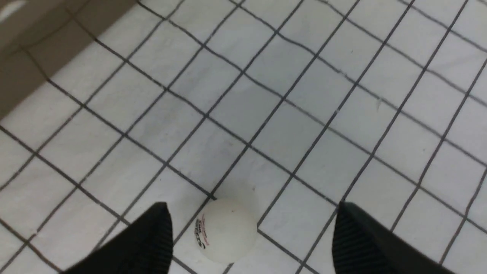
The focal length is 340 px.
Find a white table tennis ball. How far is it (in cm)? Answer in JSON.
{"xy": [225, 227], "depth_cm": 21.5}
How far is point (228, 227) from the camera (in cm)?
21.6
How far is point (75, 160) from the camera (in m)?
0.260
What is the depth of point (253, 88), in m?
0.294
